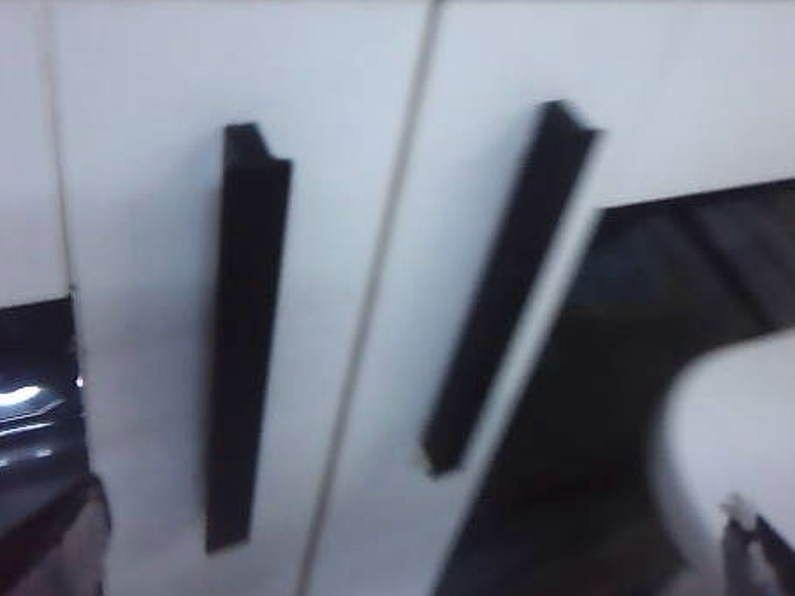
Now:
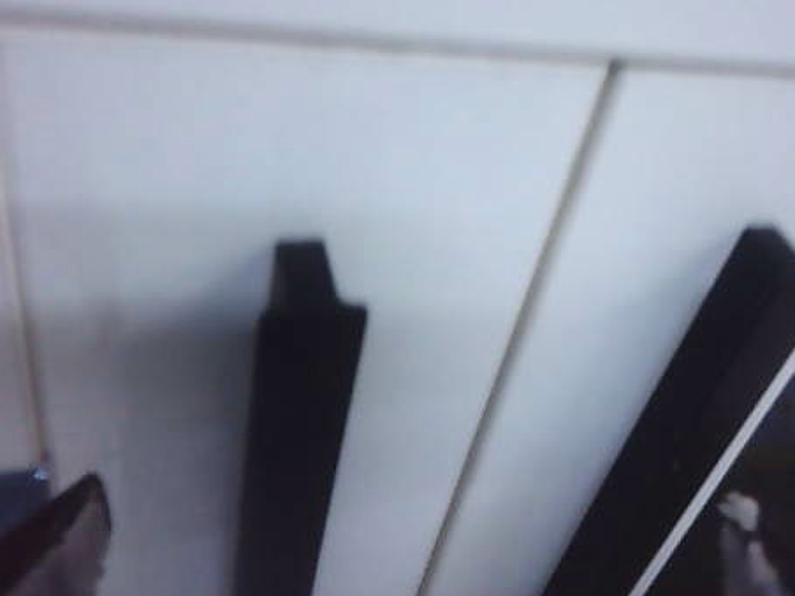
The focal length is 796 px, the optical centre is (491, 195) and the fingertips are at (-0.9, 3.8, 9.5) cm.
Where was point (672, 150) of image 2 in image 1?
[485, 52]
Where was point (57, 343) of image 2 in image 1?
[81, 205]
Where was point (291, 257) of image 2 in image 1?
[236, 134]
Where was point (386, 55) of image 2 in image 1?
[286, 0]
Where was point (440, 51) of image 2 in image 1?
out of view
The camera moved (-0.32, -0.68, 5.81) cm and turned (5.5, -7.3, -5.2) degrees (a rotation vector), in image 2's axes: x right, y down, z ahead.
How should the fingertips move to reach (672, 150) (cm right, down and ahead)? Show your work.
In image 1: (485, 52)
Lens distortion: small
Without the rotation = (485, 52) rotated by (-5.5, 7.3, 5.2) degrees = (596, 134)
Shift in x = 596 - 672 = -76 px
Pixels from centre = 596 - 491 = 105 px
Depth = (focal length * move right - pixels from centre * move ahead) / shift = (796 * (-0.32) - 105 * 5.81) / (-76) = (-254.72 - 610.05) / (-76) = -864.77 / (-76) = 11.4 cm
Right of the camera = (x - centre x) * depth / focal length = (672 - 491) * 11.4 / 796 = 2.6 cm
Down from the camera = (y - centre y) * depth / focal length = (150 - 195) * 11.4 / 796 = -0.6 cm
Offset = (right, down, depth) - fingertips = (2.6, -0.6, 11.4) - (-0.9, 3.8, 9.5) = (3.5, -4.4, 1.9) cm
Is that point where the fingertips would close? no
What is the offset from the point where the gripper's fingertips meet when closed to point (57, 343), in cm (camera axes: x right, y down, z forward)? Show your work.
In image 1: (81, 205)
Lens distortion: small
Without the rotation = (81, 205) rotated by (-5.5, 7.3, 5.2) degrees = (198, 248)
Shift in x = 198 - 57 = 141 px
Pixels from centre = 198 - 491 = -293 px
Depth = (focal length * move right - pixels from centre * move ahead) / shift = (796 * (-0.32) - (-293) * 5.81) / 141 = (-254.72 - (-1702.33)) / 141 = 1447.61 / 141 = 10.3 cm
Right of the camera = (x - centre x) * depth / focal length = (57 - 491) * 10.3 / 796 = -5.6 cm
Down from the camera = (y - centre y) * depth / focal length = (343 - 195) * 10.3 / 796 = 1.9 cm
Offset = (right, down, depth) - fingertips = (-5.6, 1.9, 10.3) - (-0.9, 3.8, 9.5) = (-4.7, -1.9, 0.8) cm
Is that point where the fingertips would close? no
